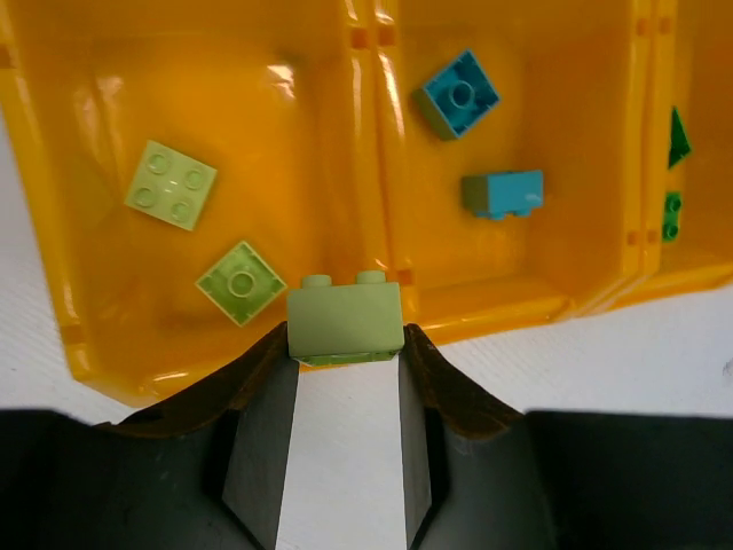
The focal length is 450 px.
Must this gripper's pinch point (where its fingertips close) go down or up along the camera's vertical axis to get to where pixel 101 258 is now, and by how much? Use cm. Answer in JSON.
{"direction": "up", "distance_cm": 2.6}

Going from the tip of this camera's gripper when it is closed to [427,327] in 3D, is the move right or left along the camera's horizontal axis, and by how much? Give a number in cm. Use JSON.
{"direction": "right", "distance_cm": 3.8}

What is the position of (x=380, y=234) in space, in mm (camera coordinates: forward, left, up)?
(173, -7, 19)

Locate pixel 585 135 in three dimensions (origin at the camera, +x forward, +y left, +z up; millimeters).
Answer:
(212, -107, 70)

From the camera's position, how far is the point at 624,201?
198 millimetres

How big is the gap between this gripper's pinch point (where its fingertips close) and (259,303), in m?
0.087

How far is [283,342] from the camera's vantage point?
0.124 meters

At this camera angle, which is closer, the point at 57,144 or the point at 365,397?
the point at 57,144

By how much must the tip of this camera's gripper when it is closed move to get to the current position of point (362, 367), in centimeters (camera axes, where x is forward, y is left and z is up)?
(12.0, -0.6, -3.4)

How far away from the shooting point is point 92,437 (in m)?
0.042

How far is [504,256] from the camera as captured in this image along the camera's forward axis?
0.893ft

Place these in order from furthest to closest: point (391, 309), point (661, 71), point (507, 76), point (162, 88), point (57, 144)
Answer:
point (507, 76) → point (162, 88) → point (661, 71) → point (57, 144) → point (391, 309)

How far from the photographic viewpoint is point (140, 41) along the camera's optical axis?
0.201m

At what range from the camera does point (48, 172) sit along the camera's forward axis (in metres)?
0.143

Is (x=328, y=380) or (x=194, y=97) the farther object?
(x=328, y=380)

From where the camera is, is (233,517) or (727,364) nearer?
(233,517)

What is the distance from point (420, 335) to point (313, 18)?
0.444 ft

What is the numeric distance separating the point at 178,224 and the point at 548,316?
0.195m

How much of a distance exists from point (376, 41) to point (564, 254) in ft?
0.491

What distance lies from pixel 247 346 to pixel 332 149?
9.9 centimetres

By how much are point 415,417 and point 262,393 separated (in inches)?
1.27

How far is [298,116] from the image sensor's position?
0.226 m

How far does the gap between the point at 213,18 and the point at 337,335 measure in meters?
0.152

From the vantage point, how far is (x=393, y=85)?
0.162m

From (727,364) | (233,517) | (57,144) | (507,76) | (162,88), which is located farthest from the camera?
(727,364)

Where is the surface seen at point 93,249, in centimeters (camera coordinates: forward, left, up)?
(16.9, 10.2, 1.3)

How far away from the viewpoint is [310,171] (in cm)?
23.3
